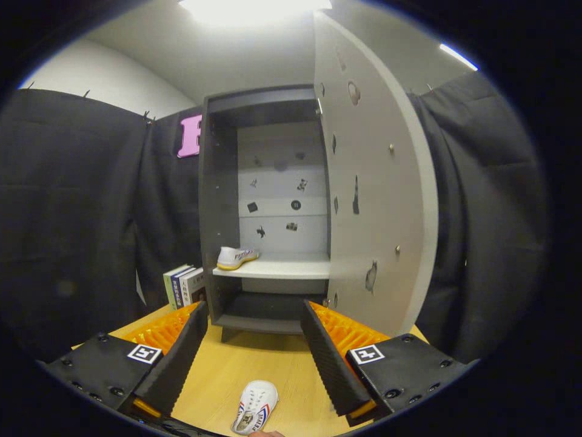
depth of the point at x=227, y=269 (millimeters): 500
the grey shoe cabinet at pixel x=221, y=200 camera depth (millimeters): 579
the wooden table at pixel x=242, y=365 depth (millimeters): 406
